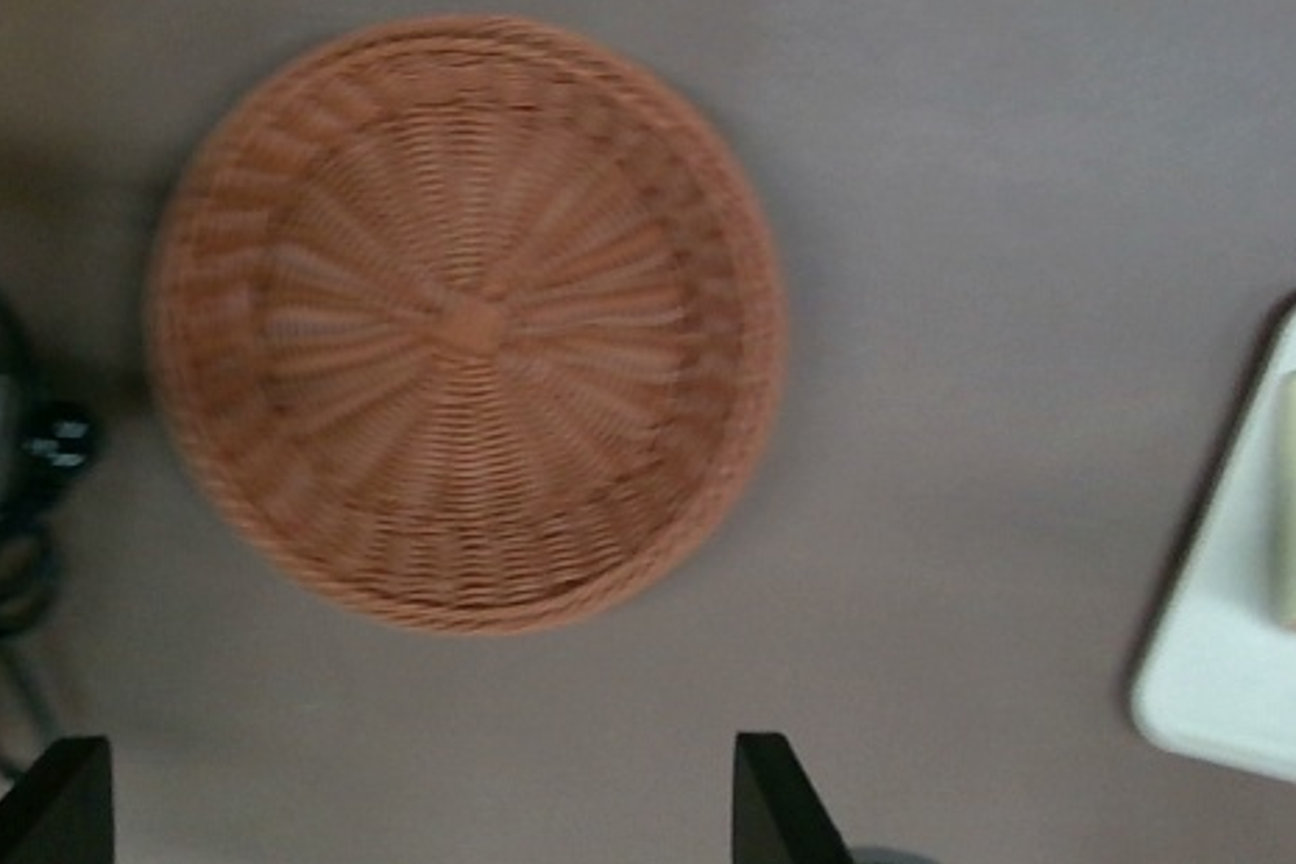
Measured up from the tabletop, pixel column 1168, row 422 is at 0 mm.
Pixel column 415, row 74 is 36 mm above the tabletop.
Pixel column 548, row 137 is 15 mm above the tabletop.
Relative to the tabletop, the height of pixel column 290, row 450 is 22 mm.
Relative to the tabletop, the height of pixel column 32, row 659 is 0 mm.
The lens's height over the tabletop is 540 mm.
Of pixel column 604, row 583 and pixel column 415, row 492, pixel column 415, row 492 is lower.
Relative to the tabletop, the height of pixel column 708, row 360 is 24 mm.
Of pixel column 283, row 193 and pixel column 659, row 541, pixel column 283, row 193 is lower.
